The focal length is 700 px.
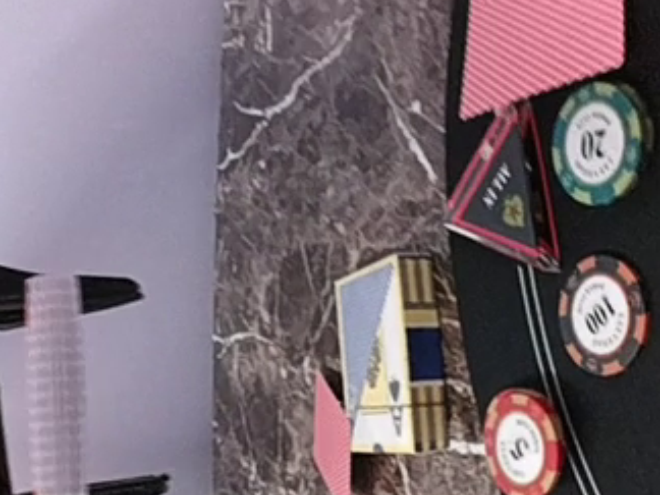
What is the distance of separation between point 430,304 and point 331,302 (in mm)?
114

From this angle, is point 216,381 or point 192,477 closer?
point 216,381

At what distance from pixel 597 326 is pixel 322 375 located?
234 millimetres

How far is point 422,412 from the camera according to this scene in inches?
11.89

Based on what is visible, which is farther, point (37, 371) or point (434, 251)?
point (434, 251)

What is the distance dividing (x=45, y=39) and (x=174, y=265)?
26.2 centimetres

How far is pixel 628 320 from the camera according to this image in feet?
0.682

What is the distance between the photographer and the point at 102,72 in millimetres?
653

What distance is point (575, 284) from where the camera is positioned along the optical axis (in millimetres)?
231

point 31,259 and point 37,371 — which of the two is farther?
point 31,259

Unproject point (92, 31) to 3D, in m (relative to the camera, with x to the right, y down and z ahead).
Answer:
(-0.233, -0.218, 0.647)

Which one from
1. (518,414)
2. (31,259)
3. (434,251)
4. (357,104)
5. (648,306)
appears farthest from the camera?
(31,259)

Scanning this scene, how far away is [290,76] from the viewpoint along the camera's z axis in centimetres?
49.4

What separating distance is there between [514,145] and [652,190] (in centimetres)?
6.5

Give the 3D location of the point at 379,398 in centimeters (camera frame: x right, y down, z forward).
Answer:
(2.4, 7.1, 32.3)

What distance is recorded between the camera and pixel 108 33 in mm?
654

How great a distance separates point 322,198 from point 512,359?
0.661 ft

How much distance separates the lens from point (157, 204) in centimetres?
67.7

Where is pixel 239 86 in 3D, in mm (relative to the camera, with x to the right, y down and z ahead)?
(-79, -143, 603)

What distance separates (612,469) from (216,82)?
1.915ft

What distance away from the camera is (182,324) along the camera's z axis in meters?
0.689

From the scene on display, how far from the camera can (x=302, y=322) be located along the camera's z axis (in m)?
0.462

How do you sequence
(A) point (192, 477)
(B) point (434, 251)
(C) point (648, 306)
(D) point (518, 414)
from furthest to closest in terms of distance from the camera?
(A) point (192, 477) → (B) point (434, 251) → (D) point (518, 414) → (C) point (648, 306)
